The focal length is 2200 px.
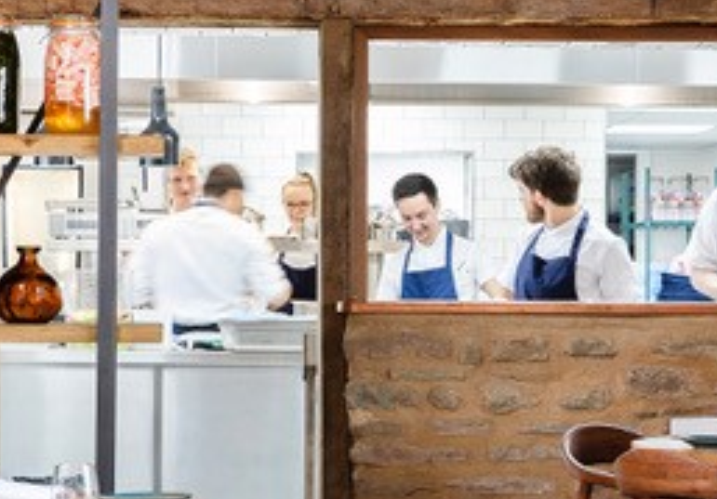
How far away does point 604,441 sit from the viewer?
6.63 m

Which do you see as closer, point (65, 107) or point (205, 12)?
point (65, 107)

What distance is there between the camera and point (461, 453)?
743 centimetres

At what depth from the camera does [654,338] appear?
292 inches

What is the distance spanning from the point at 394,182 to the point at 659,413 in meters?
2.74

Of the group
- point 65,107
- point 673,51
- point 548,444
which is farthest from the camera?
point 673,51

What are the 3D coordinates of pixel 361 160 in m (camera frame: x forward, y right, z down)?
(7.52, 0.01, -0.30)

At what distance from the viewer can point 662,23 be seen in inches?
295

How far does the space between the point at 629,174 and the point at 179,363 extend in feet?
11.4

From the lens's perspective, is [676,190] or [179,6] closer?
[179,6]

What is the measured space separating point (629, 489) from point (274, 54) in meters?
4.93

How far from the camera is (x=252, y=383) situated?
343 inches

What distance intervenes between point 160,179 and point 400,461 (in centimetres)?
413

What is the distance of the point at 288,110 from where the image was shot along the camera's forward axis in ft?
38.3

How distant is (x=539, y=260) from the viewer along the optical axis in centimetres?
823

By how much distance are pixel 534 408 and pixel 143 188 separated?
4.35m

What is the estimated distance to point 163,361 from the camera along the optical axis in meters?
8.72

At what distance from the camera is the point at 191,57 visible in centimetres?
1017

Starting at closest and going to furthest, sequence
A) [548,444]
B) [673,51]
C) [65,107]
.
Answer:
[65,107]
[548,444]
[673,51]

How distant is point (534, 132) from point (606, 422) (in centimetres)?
365

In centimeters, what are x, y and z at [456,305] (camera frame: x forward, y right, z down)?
(748, 33, 19)

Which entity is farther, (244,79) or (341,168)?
(244,79)

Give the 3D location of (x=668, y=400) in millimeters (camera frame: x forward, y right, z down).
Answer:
(7411, 1052, 512)
